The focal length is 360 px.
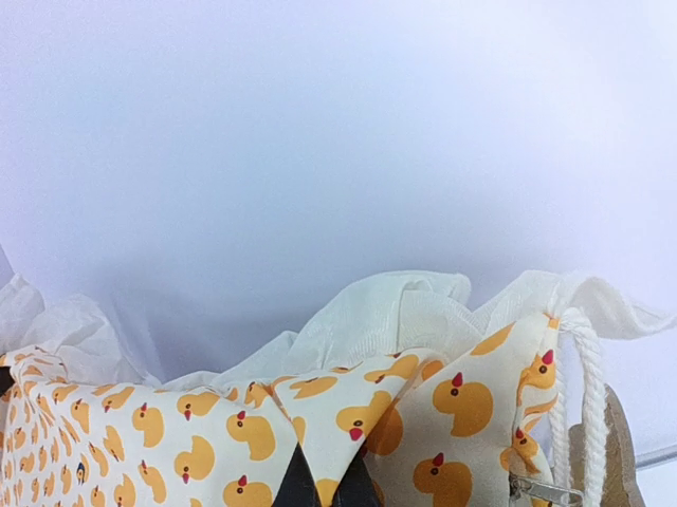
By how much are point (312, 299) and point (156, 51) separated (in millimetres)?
259

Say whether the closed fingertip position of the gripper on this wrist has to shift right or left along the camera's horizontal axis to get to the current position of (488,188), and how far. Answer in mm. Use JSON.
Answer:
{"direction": "right", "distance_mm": 112}

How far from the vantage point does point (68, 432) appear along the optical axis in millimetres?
182

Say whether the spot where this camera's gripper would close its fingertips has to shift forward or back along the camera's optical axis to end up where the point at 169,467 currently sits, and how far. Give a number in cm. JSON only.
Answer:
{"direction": "forward", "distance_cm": 4.5}

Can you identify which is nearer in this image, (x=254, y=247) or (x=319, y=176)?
(x=319, y=176)

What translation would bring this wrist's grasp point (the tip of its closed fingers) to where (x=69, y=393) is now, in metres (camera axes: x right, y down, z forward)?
(-0.171, 0.039, 0.091)

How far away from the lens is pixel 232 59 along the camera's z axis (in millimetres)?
239

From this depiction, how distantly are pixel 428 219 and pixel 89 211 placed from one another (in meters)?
0.36

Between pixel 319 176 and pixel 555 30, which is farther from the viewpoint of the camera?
pixel 319 176

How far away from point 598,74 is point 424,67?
0.12m

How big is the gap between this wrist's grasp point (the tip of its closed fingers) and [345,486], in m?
0.03

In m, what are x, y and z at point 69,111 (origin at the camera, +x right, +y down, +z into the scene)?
(-0.278, -0.152, 0.296)

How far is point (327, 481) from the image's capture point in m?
0.07

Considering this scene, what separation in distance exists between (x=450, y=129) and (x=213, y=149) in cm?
18.4

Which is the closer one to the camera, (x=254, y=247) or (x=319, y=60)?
(x=319, y=60)

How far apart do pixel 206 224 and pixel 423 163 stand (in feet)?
0.64

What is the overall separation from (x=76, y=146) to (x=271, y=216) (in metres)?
0.24

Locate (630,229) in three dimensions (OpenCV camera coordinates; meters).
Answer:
(0.237, -0.019, 0.220)

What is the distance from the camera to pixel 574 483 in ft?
0.36

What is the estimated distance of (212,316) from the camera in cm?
36.9

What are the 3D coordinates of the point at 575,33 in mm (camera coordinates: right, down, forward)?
(162, -146, 171)

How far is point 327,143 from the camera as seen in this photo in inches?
10.01

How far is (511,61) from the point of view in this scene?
195 millimetres

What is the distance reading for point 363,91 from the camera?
23.0 centimetres

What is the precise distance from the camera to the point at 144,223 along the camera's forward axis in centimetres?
33.5

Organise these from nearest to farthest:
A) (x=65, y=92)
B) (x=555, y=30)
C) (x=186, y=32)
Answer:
1. (x=555, y=30)
2. (x=186, y=32)
3. (x=65, y=92)

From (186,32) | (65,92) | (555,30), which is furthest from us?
(65,92)
